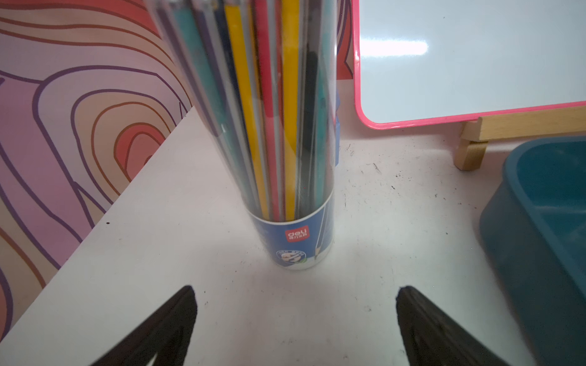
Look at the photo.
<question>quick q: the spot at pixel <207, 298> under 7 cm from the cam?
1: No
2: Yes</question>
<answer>1</answer>
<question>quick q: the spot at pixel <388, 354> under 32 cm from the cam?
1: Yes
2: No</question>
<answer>1</answer>
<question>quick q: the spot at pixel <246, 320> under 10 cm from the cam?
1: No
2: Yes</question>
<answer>1</answer>
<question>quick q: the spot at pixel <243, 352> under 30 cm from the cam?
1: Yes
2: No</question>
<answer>1</answer>
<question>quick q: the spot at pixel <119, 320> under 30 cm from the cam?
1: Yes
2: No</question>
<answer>1</answer>
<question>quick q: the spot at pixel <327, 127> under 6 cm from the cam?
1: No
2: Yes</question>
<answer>1</answer>
